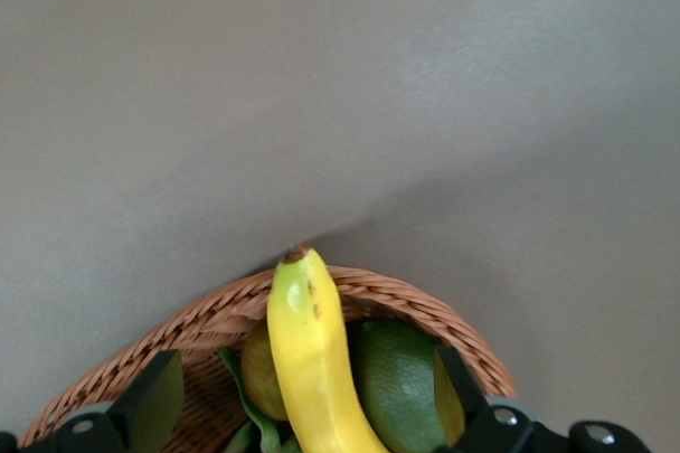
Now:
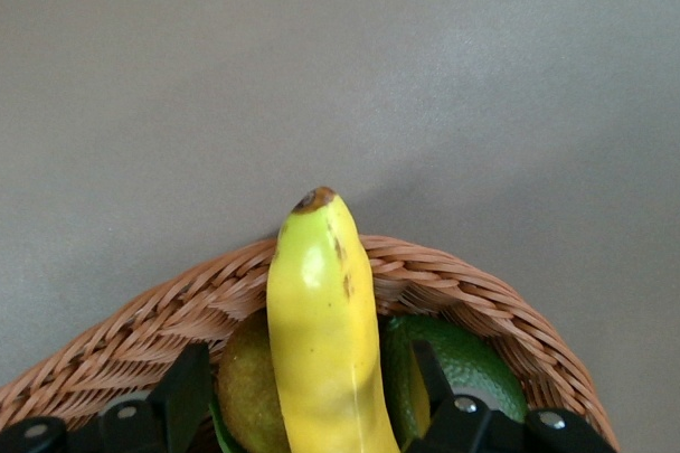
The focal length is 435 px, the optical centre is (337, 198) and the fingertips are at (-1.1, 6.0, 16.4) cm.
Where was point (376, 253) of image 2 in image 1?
[347, 280]
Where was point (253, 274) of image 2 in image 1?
[262, 293]
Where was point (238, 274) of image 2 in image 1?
[252, 293]
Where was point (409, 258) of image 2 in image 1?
[372, 284]
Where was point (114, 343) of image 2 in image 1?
[171, 338]
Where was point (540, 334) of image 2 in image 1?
[468, 340]
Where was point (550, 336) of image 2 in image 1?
[476, 341]
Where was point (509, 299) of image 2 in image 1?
[445, 314]
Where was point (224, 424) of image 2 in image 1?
[246, 393]
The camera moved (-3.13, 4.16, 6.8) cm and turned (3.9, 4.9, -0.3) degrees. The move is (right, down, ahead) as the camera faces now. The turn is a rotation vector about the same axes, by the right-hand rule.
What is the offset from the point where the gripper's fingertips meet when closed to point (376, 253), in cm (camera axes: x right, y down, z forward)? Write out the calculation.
In image 1: (347, 280)
Lens distortion: small
Without the rotation = (347, 280) rotated by (-3.9, -4.9, 0.3) degrees = (309, 311)
Disparity in x = 309 - 376 = -67 px
Pixels from centre = 309 - 337 = -28 px
Depth = (focal length * move right - pixels from centre * move ahead) / disparity = (435 * (-3.13) - (-28) * 6.8) / (-67) = (-1361.55 - (-190.4)) / (-67) = -1171.15 / (-67) = 17.5 cm
Right of the camera = (x - centre x) * depth / focal length = (376 - 337) * 17.5 / 435 = 1.6 cm
Down from the camera = (y - centre y) * depth / focal length = (253 - 198) * 17.5 / 435 = 2.2 cm
Offset = (right, down, depth) - fingertips = (1.6, 2.2, 17.5) - (-1.1, 6.0, 16.4) = (2.7, -3.8, 1.1) cm
Between the fingers? no
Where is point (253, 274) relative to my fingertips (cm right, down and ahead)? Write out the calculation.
In image 1: (262, 293)
Lens distortion: small
Without the rotation = (262, 293) rotated by (-3.9, -4.9, 0.3) degrees = (221, 326)
Disparity in y = 326 - 274 = 52 px
Pixels from centre = 326 - 198 = 128 px
Depth = (focal length * move down - pixels from centre * move ahead) / disparity = (435 * 4.16 - 128 * 6.8) / 52 = (1809.6 - 870.4) / 52 = 939.2 / 52 = 18.1 cm
Right of the camera = (x - centre x) * depth / focal length = (253 - 337) * 18.1 / 435 = -3.5 cm
Down from the camera = (y - centre y) * depth / focal length = (274 - 198) * 18.1 / 435 = 3.2 cm
Offset = (right, down, depth) - fingertips = (-3.5, 3.2, 18.1) - (-1.1, 6.0, 16.4) = (-2.4, -2.8, 1.7) cm
Between the fingers? no
